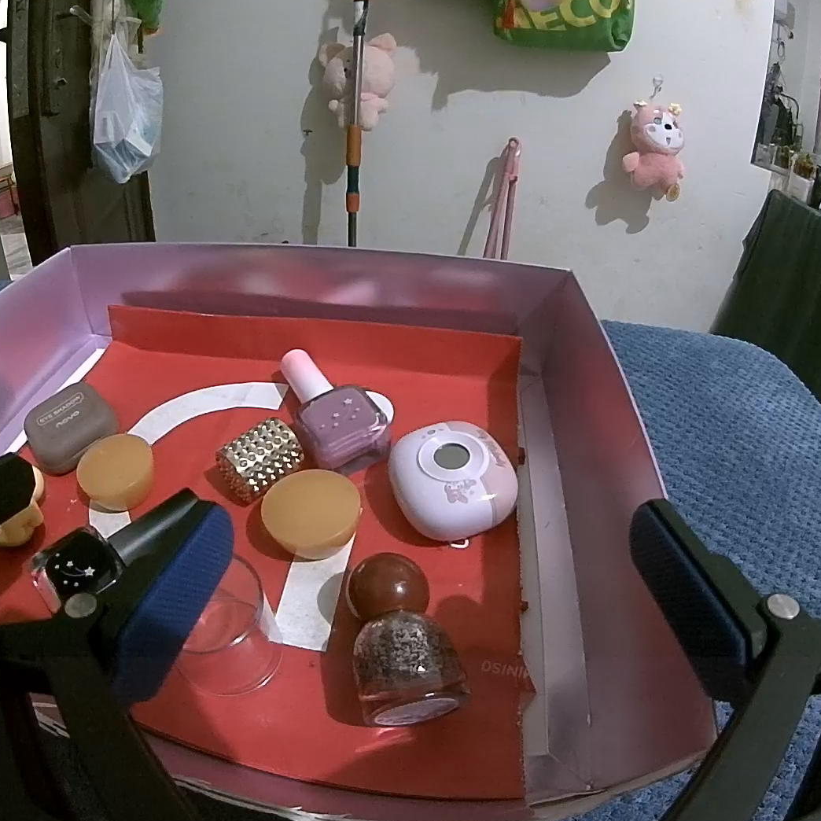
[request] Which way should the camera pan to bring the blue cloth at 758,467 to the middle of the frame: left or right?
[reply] right
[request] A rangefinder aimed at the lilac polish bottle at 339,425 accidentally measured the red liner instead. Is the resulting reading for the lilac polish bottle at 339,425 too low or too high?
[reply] too low
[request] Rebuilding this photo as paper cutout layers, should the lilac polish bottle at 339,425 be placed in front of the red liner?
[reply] no
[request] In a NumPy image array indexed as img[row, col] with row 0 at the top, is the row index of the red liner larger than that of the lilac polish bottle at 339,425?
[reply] yes
